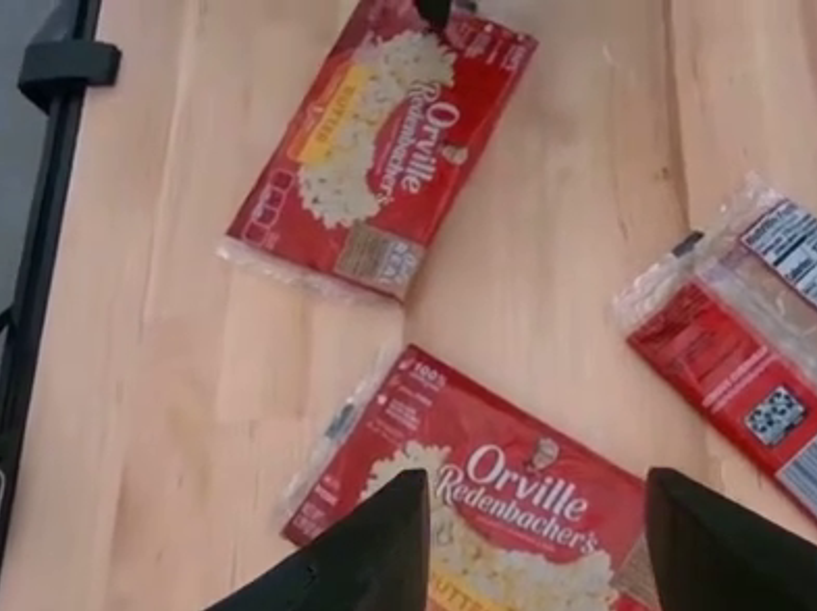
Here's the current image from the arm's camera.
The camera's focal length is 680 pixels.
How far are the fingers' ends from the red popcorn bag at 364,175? 0.263 m
